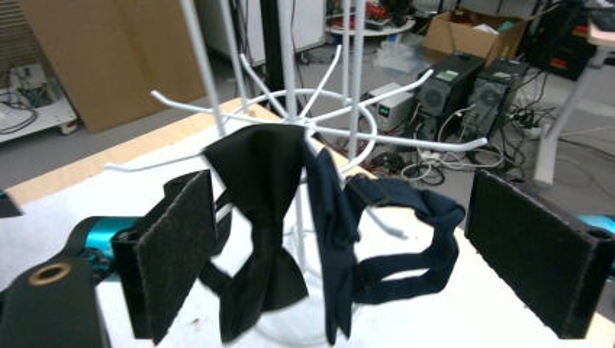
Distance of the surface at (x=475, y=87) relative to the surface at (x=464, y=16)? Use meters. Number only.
1.24
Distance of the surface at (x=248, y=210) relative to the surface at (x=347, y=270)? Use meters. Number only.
0.06
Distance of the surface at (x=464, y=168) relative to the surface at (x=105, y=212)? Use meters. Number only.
1.44
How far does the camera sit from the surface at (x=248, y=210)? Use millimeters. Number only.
145
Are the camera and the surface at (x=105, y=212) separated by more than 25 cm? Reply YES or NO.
YES
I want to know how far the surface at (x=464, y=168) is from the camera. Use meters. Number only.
1.45
